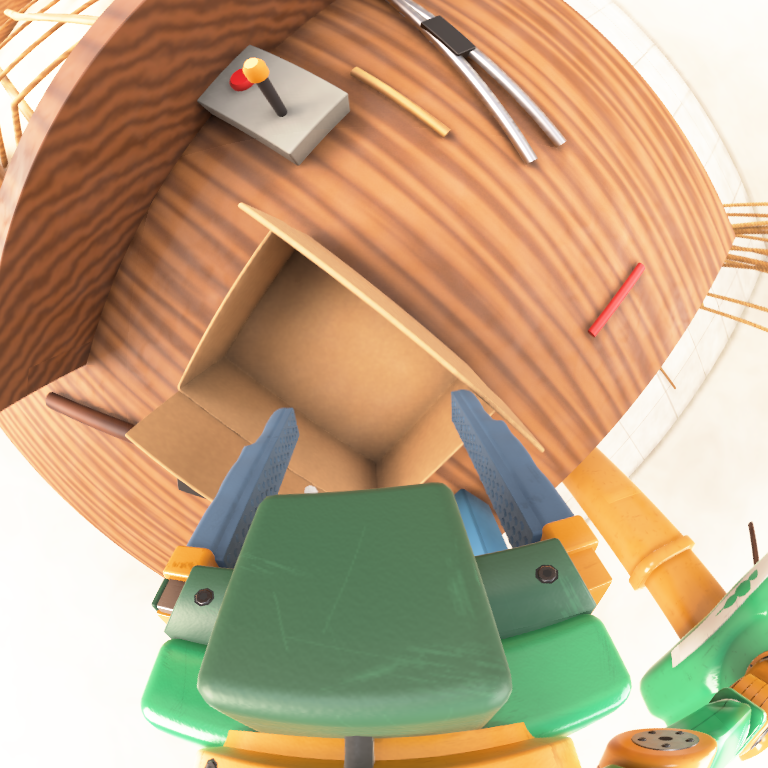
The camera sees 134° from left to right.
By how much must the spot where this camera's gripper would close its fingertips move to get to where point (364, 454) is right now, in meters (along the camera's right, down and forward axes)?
(-0.017, 0.067, 0.208)

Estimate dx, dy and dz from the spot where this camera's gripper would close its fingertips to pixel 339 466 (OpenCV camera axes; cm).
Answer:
(-4.0, 6.8, 15.5)

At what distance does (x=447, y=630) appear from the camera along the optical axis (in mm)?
25

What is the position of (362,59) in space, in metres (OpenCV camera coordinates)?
(-0.022, -0.339, 0.222)

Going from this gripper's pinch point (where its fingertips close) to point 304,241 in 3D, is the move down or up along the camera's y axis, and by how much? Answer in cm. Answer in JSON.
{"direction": "up", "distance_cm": 9.5}

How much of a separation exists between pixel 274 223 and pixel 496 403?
0.150 m

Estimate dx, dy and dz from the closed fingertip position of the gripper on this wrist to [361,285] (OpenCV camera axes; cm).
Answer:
(-0.7, -7.0, 0.7)

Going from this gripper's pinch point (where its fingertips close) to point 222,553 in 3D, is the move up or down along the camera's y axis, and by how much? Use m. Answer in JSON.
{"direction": "down", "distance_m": 0.030}

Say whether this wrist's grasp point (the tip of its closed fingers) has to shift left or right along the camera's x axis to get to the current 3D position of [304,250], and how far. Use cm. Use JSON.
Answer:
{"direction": "left", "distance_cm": 3.0}

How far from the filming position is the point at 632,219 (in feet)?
0.939

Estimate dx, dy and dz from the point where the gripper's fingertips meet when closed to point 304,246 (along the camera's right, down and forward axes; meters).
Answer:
(-0.031, -0.079, -0.028)

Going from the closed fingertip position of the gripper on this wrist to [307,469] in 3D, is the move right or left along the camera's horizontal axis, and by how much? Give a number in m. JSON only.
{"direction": "left", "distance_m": 0.063}

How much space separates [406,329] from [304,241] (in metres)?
0.078

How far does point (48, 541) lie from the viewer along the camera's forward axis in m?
0.959

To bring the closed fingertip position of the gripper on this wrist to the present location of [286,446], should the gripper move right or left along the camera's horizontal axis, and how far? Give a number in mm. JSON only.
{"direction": "left", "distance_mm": 39}

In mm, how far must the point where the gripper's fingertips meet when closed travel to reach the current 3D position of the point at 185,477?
132

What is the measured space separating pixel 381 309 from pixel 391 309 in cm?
3.4

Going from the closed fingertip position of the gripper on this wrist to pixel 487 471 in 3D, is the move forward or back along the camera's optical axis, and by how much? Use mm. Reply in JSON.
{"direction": "back", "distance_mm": 59}

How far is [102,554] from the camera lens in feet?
3.948

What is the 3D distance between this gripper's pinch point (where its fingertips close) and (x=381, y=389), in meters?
0.181
